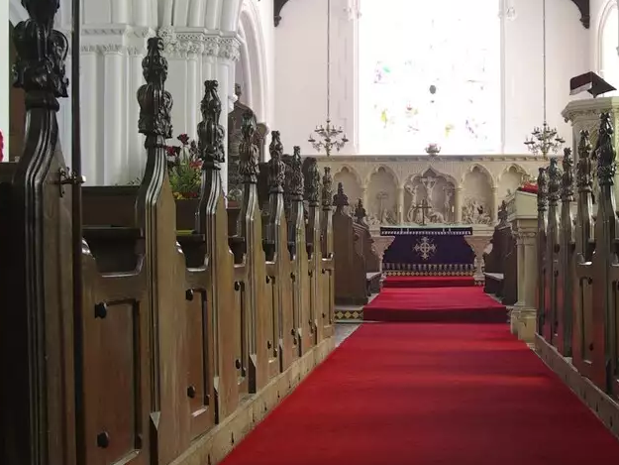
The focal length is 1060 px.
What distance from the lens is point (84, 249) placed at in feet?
8.18

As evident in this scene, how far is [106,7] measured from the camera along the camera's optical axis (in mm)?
11067

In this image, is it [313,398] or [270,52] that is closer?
[313,398]

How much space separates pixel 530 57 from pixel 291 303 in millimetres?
14862

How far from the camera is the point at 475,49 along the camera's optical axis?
65.1ft

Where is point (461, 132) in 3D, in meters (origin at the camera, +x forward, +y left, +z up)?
(19.73, -2.85, 1.88)

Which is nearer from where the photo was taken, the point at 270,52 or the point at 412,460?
the point at 412,460

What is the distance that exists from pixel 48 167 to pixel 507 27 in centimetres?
1826

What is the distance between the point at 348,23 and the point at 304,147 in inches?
97.4

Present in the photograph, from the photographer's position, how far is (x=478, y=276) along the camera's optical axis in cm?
1428

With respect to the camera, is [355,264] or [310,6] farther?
[310,6]

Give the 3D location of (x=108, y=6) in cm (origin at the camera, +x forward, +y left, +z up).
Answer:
(1106, 199, 227)

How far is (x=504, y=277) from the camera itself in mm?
11218

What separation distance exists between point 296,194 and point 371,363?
1.17 metres

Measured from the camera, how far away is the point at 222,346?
12.8 ft

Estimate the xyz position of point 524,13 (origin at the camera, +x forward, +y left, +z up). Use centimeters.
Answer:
(1959, -404, 413)

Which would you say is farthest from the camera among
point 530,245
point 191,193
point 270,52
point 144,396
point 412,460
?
point 270,52

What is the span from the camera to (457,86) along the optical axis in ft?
65.2

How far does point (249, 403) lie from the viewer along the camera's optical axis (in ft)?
14.1

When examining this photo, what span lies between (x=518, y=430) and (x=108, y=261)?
68.7 inches

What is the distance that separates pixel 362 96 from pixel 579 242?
598 inches

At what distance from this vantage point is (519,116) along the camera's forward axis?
1947 cm

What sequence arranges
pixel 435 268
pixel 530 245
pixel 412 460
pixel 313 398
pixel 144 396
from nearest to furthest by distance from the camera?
pixel 144 396 → pixel 412 460 → pixel 313 398 → pixel 530 245 → pixel 435 268
